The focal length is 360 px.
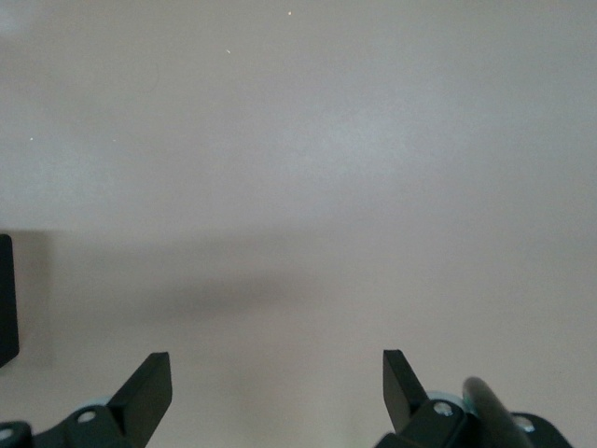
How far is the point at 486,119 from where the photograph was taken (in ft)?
1.909

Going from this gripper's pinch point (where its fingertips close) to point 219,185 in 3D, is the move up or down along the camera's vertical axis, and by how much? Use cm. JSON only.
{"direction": "up", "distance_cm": 12.7}

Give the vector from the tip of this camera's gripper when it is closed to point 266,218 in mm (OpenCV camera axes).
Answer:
(-47, -71, 443)

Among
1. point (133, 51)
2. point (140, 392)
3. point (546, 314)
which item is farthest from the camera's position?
point (546, 314)

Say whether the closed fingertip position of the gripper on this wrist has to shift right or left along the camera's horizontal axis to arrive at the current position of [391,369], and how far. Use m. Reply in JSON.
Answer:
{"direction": "right", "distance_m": 0.045}

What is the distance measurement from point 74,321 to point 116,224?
0.194 metres

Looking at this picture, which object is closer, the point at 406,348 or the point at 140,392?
the point at 140,392

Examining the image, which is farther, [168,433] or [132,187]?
[168,433]

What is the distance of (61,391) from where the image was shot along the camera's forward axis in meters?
0.651

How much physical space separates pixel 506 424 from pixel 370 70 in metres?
0.568

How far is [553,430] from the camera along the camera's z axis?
0.094 metres

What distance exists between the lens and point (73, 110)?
0.589m

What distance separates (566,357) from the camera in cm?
63.0

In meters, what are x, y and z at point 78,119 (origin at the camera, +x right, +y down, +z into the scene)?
(-0.367, -0.174, 0.590)

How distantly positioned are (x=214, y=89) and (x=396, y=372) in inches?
21.95

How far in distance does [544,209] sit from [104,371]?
0.816 meters

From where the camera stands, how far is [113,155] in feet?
1.959

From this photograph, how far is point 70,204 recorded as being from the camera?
608 mm

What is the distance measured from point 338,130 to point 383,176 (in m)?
0.107

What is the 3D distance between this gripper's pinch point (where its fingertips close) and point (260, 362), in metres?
0.512

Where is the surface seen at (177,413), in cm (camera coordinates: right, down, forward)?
(-22.4, 34.3, 65.2)

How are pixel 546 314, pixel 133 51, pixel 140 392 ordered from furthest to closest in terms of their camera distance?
1. pixel 546 314
2. pixel 133 51
3. pixel 140 392

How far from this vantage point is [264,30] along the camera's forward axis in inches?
22.42

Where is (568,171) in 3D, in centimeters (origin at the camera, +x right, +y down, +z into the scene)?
(44.1, -8.9, 58.9)

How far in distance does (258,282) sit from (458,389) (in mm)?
405

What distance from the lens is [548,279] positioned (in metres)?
0.613
